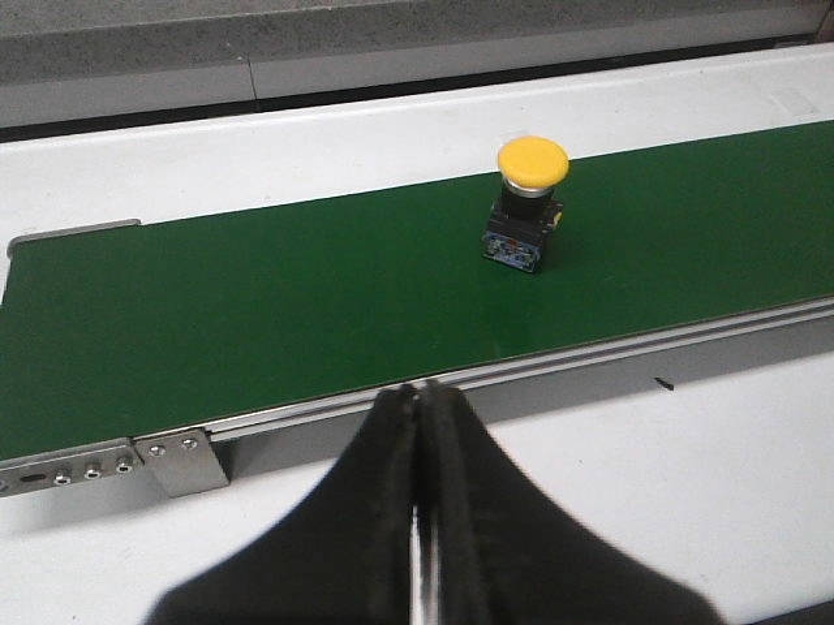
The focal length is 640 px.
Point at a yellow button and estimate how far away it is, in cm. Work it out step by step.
Location: (531, 162)
Edge pixels: (498, 162), (567, 162)
Size in the image = 567 - 498 = 69 px
Physical size ≈ 3.5 cm
Depth = focal length · physical size / size in the image = 640 · 3.5 / 69 = 32.5 cm
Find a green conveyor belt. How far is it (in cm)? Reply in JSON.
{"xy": [146, 328], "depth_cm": 35.8}
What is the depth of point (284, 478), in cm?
37.7
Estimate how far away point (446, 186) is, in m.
0.435
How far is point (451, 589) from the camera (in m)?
0.073
